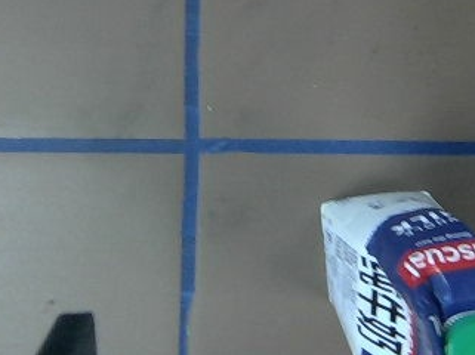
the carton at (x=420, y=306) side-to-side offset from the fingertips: 2.5 in right
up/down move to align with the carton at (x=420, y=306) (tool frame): 2.2 in down
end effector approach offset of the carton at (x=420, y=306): 5.2 in
